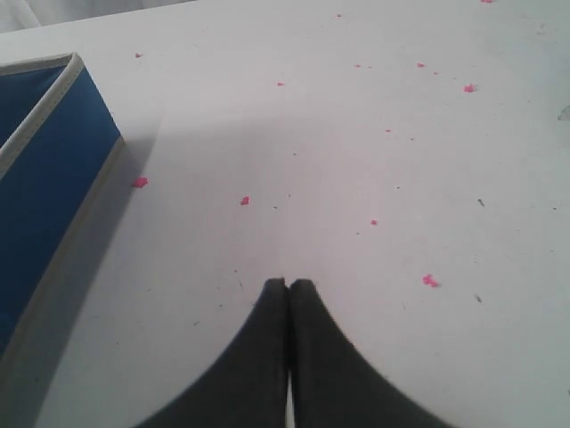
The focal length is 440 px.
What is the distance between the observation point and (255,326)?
0.09 metres

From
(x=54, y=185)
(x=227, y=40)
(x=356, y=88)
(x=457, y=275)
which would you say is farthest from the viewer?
(x=227, y=40)

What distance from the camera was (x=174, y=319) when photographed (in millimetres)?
263

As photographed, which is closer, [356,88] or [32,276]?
[32,276]

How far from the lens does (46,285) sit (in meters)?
0.30

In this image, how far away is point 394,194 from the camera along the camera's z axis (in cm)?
31.2

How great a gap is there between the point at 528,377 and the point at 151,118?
14.68 inches

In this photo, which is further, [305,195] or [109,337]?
[305,195]

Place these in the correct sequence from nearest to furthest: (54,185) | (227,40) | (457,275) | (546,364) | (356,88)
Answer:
(546,364) → (457,275) → (54,185) → (356,88) → (227,40)

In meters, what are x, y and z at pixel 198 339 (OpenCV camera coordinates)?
(-0.049, 0.083, 0.251)

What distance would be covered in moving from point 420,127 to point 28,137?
290 mm

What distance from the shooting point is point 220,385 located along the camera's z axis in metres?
0.07

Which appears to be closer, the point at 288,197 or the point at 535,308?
the point at 535,308

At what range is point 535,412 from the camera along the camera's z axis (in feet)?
0.66

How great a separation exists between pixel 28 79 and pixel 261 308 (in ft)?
1.18

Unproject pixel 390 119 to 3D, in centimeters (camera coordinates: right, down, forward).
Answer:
(9.2, -6.4, 37.8)

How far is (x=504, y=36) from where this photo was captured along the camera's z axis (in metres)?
0.45

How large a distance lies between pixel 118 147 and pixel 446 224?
0.29 meters

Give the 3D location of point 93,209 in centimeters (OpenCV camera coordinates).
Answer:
(-15.0, 1.2, 35.0)

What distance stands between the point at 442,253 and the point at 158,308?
0.18 m

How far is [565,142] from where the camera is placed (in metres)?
0.33

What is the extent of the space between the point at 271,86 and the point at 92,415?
1.073ft

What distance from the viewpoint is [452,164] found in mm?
326
